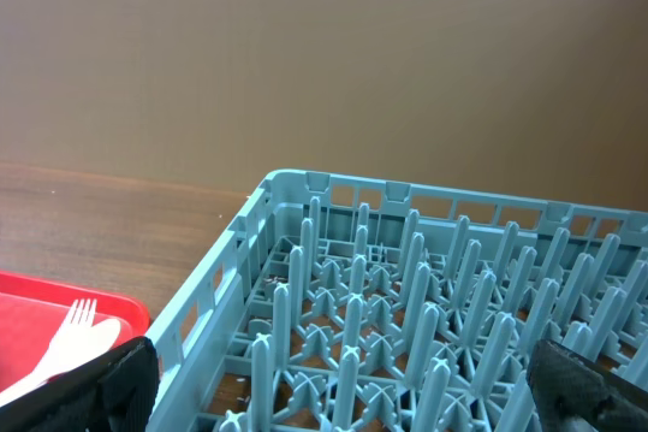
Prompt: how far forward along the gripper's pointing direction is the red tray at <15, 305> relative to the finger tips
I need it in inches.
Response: 8.4 in ahead.

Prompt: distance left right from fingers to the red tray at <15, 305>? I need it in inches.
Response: Around 11.9 in to the left.

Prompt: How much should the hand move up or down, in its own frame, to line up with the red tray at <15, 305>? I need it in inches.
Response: It's 6.0 in down.

